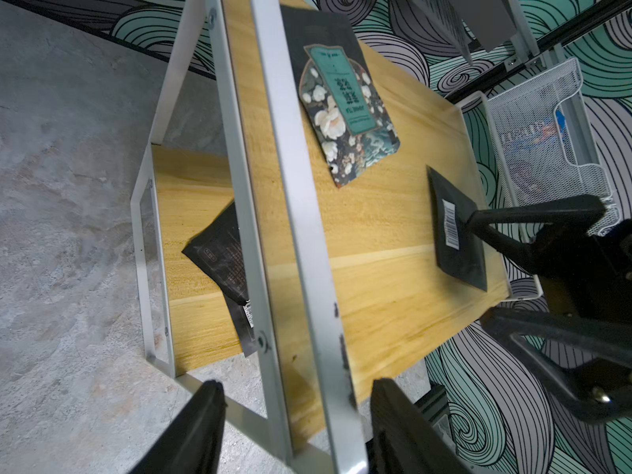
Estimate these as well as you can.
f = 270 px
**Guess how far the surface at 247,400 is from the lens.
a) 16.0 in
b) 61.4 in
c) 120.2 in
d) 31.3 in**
a) 16.0 in

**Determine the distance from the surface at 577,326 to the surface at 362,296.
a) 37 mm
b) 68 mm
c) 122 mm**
c) 122 mm

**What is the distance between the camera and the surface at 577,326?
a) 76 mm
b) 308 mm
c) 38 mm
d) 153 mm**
d) 153 mm

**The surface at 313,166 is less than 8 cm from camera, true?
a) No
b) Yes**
a) No

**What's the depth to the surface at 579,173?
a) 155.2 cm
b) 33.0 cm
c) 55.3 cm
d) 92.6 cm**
c) 55.3 cm

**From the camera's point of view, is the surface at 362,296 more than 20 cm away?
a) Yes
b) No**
b) No

